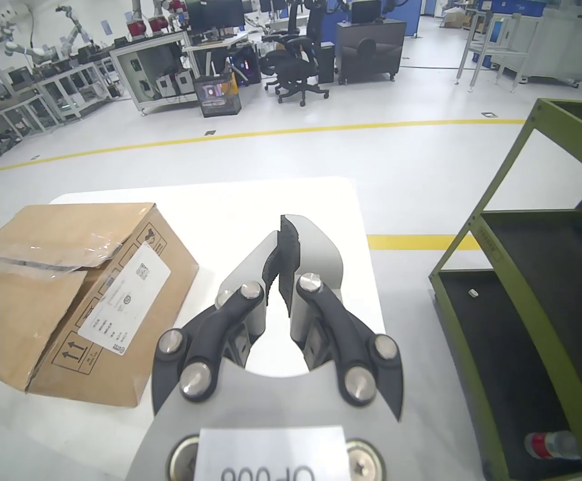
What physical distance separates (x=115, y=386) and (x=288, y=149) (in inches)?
75.77

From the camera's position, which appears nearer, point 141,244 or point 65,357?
point 65,357

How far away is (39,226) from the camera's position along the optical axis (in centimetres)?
31.7

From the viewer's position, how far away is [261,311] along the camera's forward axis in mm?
85

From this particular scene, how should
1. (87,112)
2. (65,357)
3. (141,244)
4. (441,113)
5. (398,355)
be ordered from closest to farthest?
(398,355) < (65,357) < (141,244) < (441,113) < (87,112)

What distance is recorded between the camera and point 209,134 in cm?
236.1

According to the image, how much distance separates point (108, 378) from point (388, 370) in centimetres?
32.8

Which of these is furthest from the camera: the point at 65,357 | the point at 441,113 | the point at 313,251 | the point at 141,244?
the point at 441,113

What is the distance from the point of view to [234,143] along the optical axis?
214.4cm

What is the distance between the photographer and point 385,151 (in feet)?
5.614

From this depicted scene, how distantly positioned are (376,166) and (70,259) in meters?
1.721

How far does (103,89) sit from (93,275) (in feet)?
18.148

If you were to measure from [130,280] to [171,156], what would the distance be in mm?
2198

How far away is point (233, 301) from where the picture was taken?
0.080 meters

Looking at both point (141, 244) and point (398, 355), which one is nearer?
point (398, 355)

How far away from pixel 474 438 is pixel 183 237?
1020mm

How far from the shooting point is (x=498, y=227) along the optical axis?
22.36 inches

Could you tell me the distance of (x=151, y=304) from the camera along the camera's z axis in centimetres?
31.2

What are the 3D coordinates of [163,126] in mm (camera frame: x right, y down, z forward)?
(-1482, -1314, 2686)

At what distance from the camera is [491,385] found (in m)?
0.557

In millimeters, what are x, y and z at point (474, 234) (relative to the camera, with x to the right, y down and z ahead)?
(570, 7, 608)

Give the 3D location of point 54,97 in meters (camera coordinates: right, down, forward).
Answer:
(-3.928, -2.333, 3.433)
